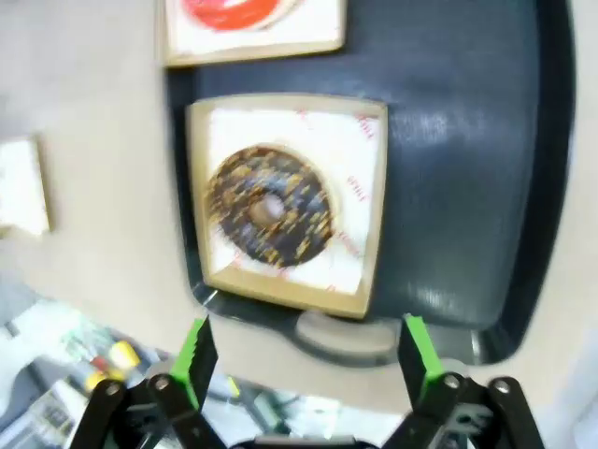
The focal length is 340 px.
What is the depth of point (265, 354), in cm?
33.8
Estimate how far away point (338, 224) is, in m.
0.225
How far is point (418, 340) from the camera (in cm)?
11.0
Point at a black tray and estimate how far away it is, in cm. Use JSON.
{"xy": [474, 77], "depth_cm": 18.6}
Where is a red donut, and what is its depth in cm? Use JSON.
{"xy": [219, 14], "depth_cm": 19.1}
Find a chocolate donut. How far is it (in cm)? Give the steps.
Position in the image: (268, 201)
Endpoints: (224, 161), (321, 250)
Size in the image = √((321 − 224)² + (250 − 161)²) = 132 px
True size ≈ 9.3 cm
Depth = focal length × true size / size in the image = 340 × 9.3 / 132 = 24.0 cm
